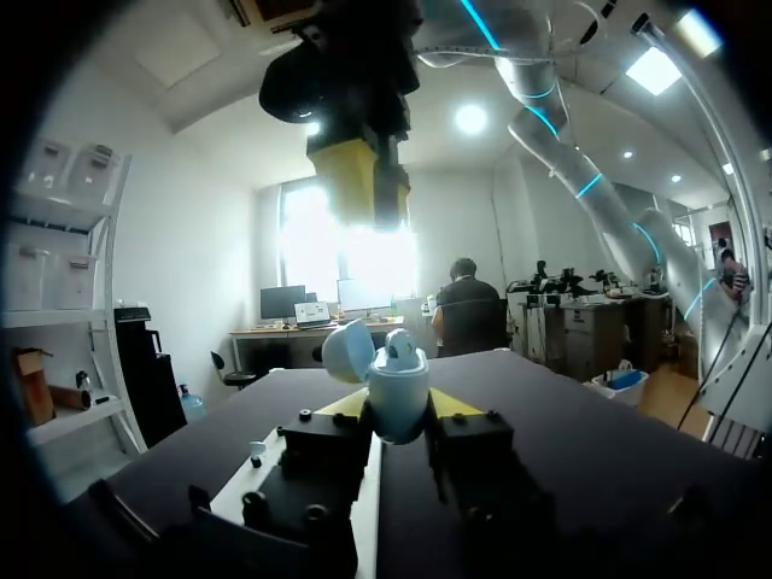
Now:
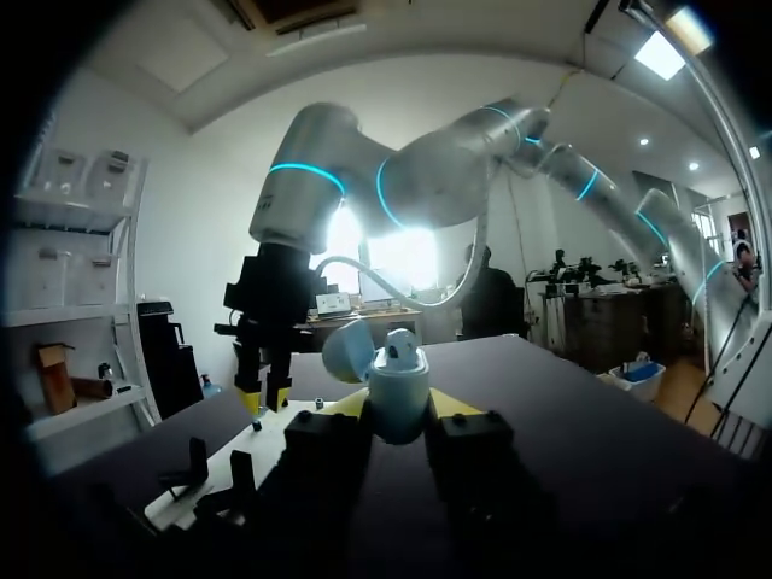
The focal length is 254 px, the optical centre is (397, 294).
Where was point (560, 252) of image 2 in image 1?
[541, 263]
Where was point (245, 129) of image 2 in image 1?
[230, 130]
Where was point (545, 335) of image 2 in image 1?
[526, 345]
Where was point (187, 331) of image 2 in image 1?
[165, 338]
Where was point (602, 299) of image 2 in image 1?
[584, 309]
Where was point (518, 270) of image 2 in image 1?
[498, 281]
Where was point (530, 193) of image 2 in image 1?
[511, 205]
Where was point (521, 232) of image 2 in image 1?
[502, 242]
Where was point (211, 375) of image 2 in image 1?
[190, 385]
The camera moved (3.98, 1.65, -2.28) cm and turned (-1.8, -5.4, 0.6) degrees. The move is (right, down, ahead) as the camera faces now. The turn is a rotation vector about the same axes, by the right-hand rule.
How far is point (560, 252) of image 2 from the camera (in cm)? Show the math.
Same point in image 1: (541, 263)
Lens distortion: too large to triangulate
Estimated depth ≈ 172.5 cm
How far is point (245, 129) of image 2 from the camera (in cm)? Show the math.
Same point in image 1: (230, 130)
Lens distortion: too large to triangulate
Estimated depth ≈ 163.0 cm
